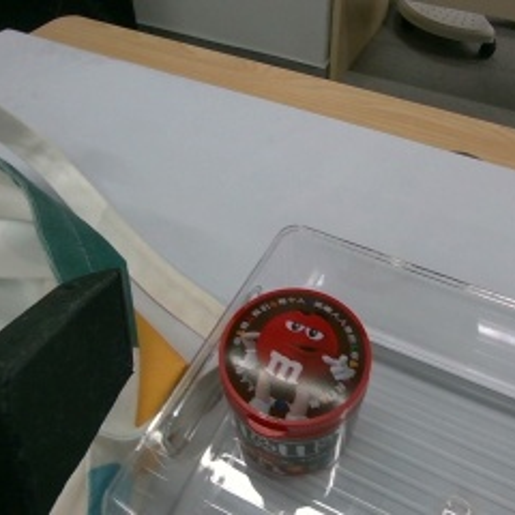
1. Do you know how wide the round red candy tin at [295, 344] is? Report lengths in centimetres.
5.9
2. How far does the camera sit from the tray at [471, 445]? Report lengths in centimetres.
24.8
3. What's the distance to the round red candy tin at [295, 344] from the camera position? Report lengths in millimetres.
195
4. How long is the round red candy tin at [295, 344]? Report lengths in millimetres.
86
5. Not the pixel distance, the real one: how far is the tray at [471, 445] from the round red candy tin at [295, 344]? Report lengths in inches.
4.9
